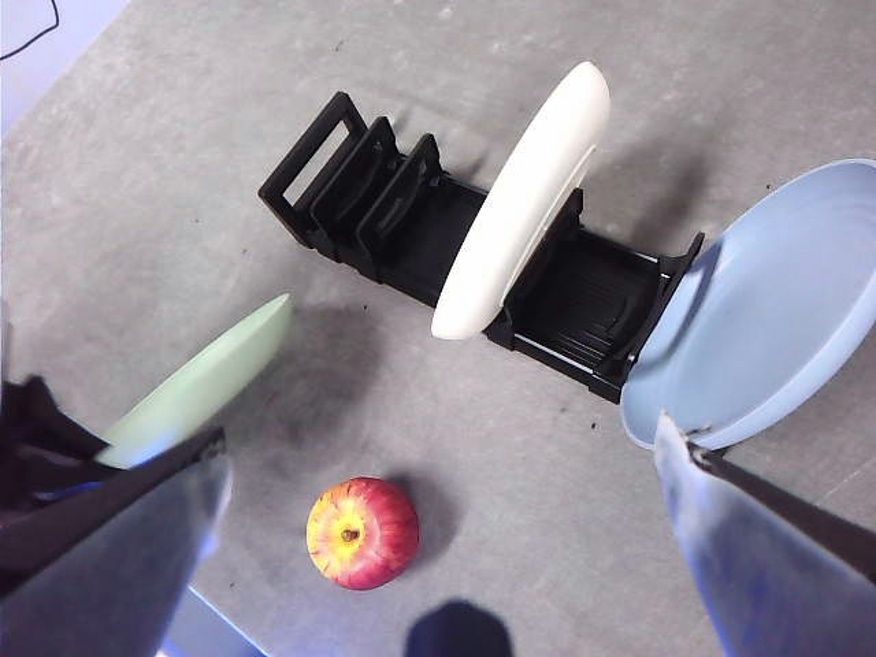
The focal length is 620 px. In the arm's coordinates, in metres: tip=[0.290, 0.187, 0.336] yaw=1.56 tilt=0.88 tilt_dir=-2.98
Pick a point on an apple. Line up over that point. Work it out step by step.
Apple: at (363, 527)
Where the gripper would land: (539, 590)
Gap right in the picture ≈ -0.106 m
Gap up in the picture ≈ 0.032 m
Picture right, in the arm's axes = (cos(yaw), sin(yaw)) = (cos(1.56), sin(1.56)) = (0.011, 1.000)
Picture up, in the arm's axes = (-sin(yaw), cos(yaw)) = (-1.000, 0.011)
Move = gap right * picture right + gap up * picture up = -0.106 * (0.011, 1.000) + 0.032 * (-1.000, 0.011) = (-0.033, -0.106) m
Target = tip + move = (0.290, 0.187) + (-0.033, -0.106) = (0.257, 0.081) m
Length of the move = sqrt((-0.033)^2 + (-0.106)^2) = 0.111 m
Already lined up (within 0.02 m)? 0.111 >= 0.02, so no
